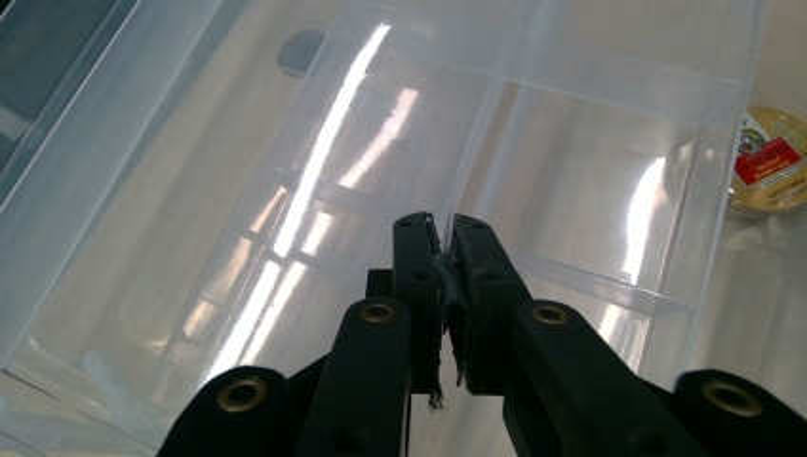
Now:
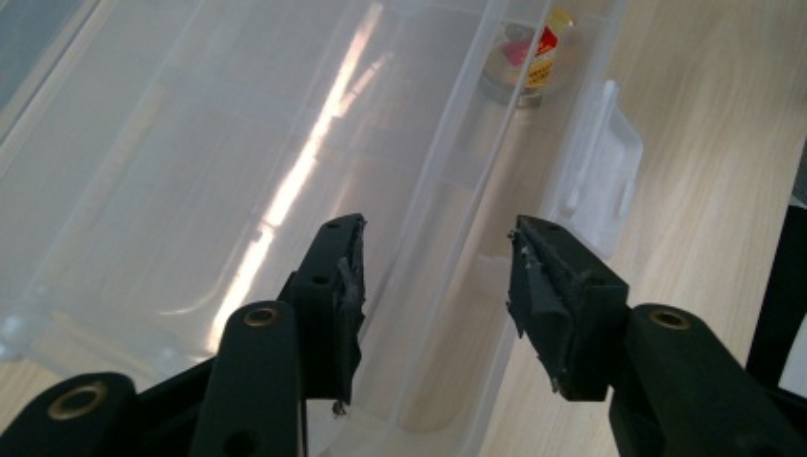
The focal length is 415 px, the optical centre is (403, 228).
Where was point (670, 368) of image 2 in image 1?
on the gripper
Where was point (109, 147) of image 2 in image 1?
[255, 236]
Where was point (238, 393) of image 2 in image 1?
on the gripper
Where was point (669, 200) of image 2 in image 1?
out of view
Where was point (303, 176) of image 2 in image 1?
hidden
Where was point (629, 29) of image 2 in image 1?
out of view
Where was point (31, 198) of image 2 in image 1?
[171, 292]
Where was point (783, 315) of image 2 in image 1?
out of view
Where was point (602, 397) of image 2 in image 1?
on the gripper
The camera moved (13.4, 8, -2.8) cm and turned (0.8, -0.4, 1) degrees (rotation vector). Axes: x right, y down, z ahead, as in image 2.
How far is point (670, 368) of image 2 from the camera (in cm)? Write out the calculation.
Same point in image 1: it moves with the camera, so can't triangulate
Estimated depth: about 5.8 cm
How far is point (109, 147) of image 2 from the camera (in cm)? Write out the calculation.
Same point in image 1: (255, 236)
Lens distortion: small
With the camera's turn undone = (255, 236) rotated by (-0.8, 0.4, -1) degrees = (258, 244)
Disparity in x = 258 - 109 = 149 px
Pixels from centre = 258 - 403 = -145 px
Depth = (focal length * move right - pixels from centre * move ahead) / disparity = (415 * 13.4 - (-145) * (-2.8)) / 149 = (5561 - 406) / 149 = 5155 / 149 = 34.6 cm
